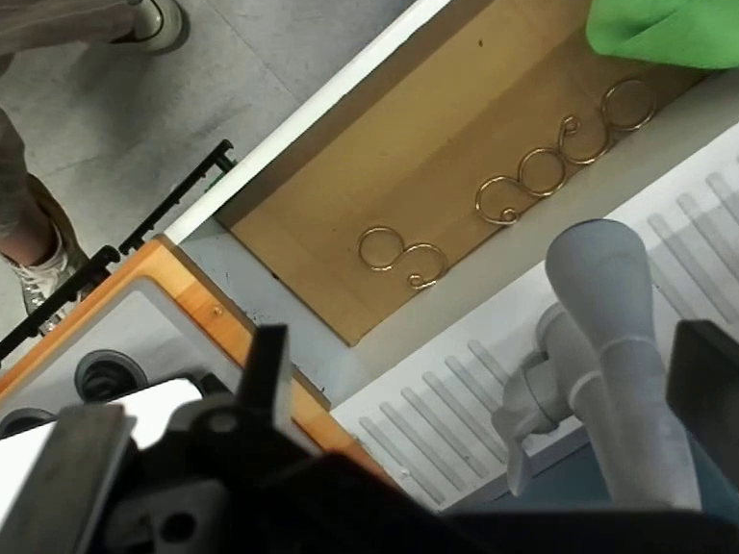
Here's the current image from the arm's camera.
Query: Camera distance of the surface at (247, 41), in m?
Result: About 0.974 m.
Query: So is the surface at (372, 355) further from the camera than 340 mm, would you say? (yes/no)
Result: Yes.
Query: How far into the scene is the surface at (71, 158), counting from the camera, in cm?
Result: About 108.8 cm.
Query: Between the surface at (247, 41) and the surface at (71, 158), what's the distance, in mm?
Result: About 343 mm.
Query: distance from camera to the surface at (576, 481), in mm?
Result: About 416 mm.
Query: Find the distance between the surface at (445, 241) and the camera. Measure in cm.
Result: About 55.0 cm.
